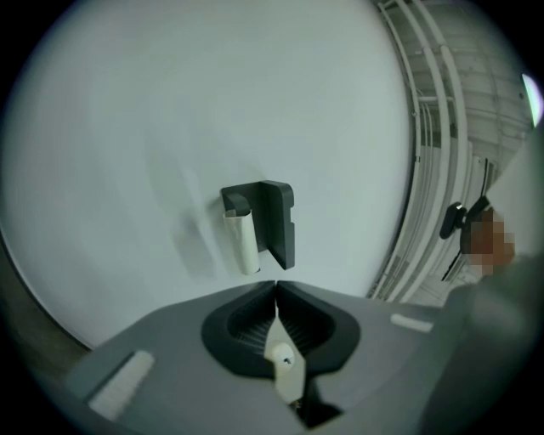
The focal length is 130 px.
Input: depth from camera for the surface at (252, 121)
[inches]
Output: About 8.1 in from the camera.
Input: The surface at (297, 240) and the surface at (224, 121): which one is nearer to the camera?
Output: Pretty sure it's the surface at (224, 121).
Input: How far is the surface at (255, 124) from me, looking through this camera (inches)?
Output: Depth: 8.3 in.
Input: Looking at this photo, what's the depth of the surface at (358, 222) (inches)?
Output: Close to 16.3 in.
